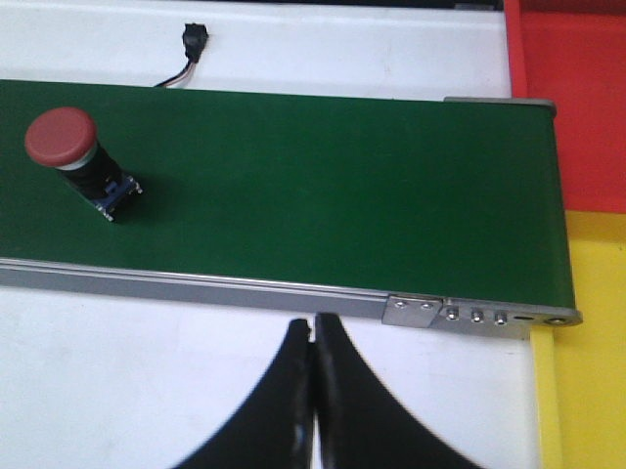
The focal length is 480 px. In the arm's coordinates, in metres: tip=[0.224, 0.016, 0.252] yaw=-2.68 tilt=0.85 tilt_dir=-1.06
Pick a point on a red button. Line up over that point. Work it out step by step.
Red button: at (62, 136)
Spot straight below the gripper: (342, 435)
Error right in the image ≈ -0.141 m
Error up in the image ≈ 0.138 m
Image right, in the arm's axes = (cos(yaw), sin(yaw)) = (cos(-2.68), sin(-2.68)) = (-0.895, -0.445)
Image up, in the arm's axes = (-sin(yaw), cos(yaw)) = (0.445, -0.895)
Move = error right × image right + error up × image up = -0.141 × (-0.895, -0.445) + 0.138 × (0.445, -0.895) = (0.188, -0.061) m
New position = tip + move = (0.224, 0.016) + (0.188, -0.061) = (0.412, -0.045) m
Length of the move = √(0.188² + (-0.061)²) = 0.198 m
Lined up already (within 0.02 m)? 0.198 ≥ 0.02, so no
